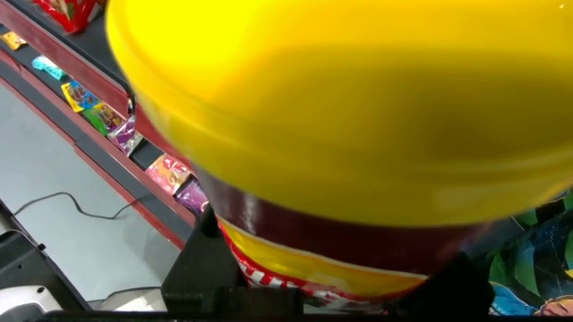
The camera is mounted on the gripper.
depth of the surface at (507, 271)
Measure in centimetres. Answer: 22.2
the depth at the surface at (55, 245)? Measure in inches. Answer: 46.0
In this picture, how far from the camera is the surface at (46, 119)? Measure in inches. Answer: 53.0
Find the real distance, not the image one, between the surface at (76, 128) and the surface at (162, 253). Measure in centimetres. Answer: 69.8
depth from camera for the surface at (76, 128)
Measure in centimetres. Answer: 130.9
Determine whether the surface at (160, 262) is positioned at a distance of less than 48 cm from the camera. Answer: no
